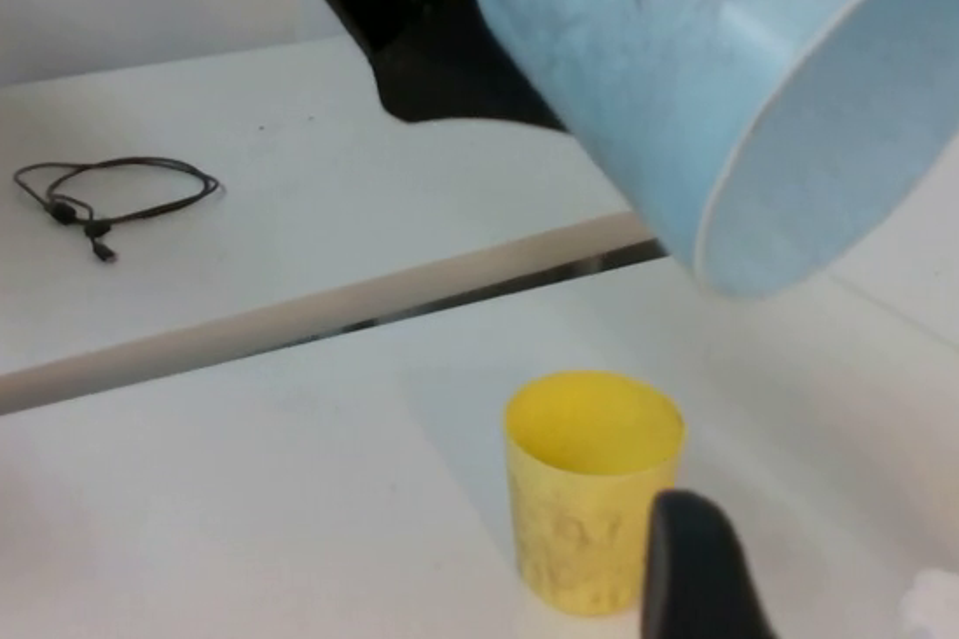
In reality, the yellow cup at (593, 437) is 2.4 inches wide.
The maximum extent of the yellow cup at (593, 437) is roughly 4.1 inches.
